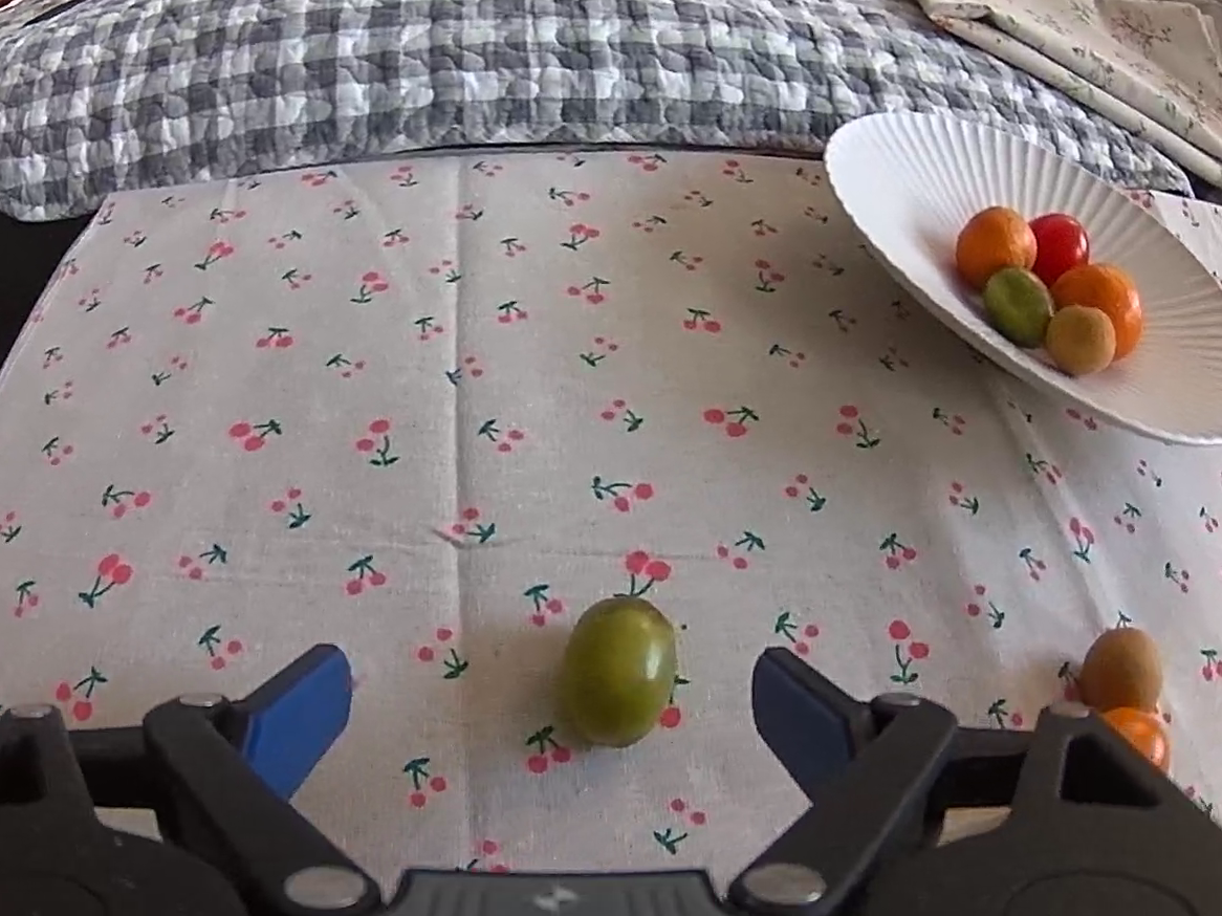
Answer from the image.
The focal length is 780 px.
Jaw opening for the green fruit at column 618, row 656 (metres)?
approx. 0.026 metres

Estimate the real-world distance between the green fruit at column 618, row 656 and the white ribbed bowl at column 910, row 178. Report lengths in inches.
approx. 10.4 inches

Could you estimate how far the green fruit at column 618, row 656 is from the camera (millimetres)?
approx. 173 millimetres

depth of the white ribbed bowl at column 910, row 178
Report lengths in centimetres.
approx. 30.8 centimetres

